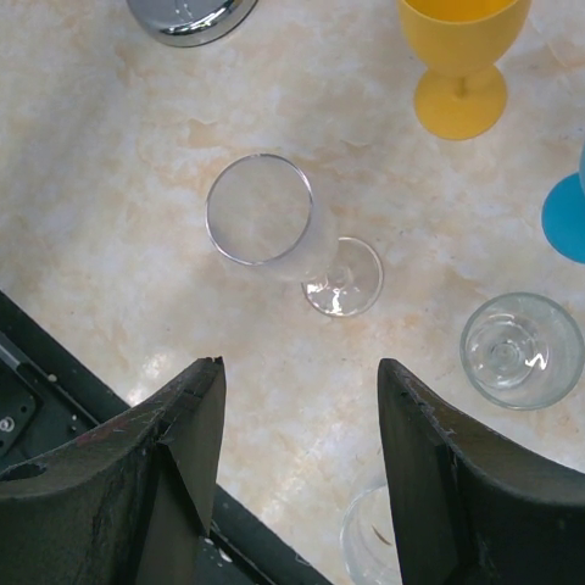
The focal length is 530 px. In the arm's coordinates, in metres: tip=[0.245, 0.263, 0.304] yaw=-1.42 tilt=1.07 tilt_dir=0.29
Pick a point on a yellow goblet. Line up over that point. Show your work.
Yellow goblet: pixel (460, 31)
Where the gripper would land: (388, 385)
Error right in the picture ~ 0.058 m
Error up in the picture ~ 0.187 m
Picture right, in the arm's axes = (cos(yaw), sin(yaw)) = (cos(-1.42), sin(-1.42)) = (0.150, -0.989)
Picture up, in the arm's axes = (-sin(yaw), cos(yaw)) = (0.989, 0.150)
Move = error right * picture right + error up * picture up = 0.058 * (0.150, -0.989) + 0.187 * (0.989, 0.150) = (0.194, -0.029) m
New position = tip + move = (0.245, 0.263) + (0.194, -0.029) = (0.439, 0.234) m
Distance to move = sqrt(0.194**2 + (-0.029)**2) = 0.196 m
Lined up to begin with (within 0.02 m)? 0.196 >= 0.02, so no
